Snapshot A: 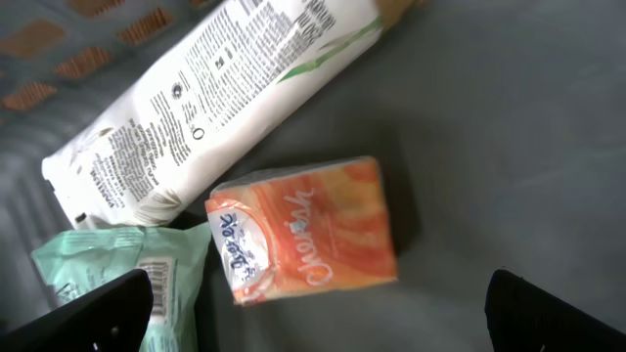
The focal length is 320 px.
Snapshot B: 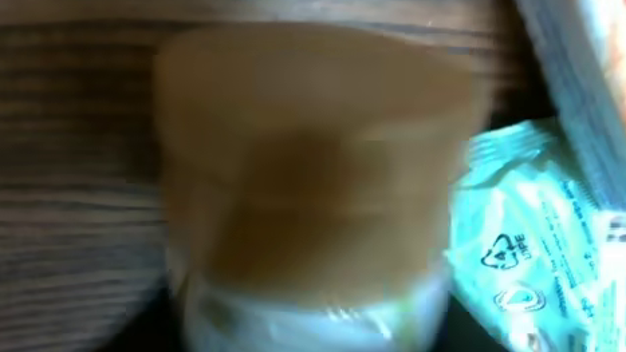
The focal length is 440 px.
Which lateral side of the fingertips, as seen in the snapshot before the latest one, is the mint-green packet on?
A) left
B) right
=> A
